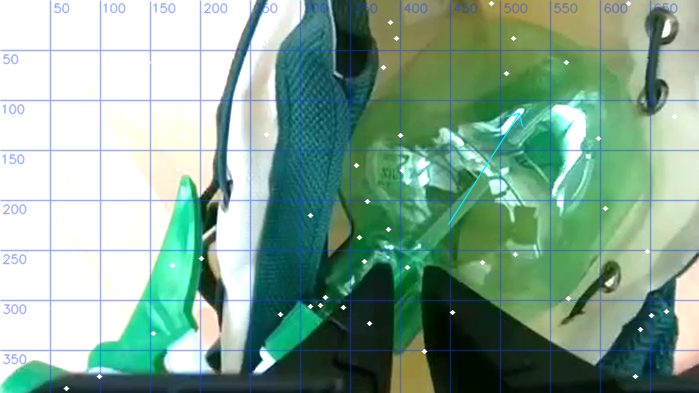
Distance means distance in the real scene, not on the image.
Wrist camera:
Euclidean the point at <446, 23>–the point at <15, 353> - 287mm
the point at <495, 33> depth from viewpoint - 201mm
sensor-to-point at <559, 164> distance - 165mm
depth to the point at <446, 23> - 207mm
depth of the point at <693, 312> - 276mm
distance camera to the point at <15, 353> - 240mm
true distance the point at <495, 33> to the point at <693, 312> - 237mm
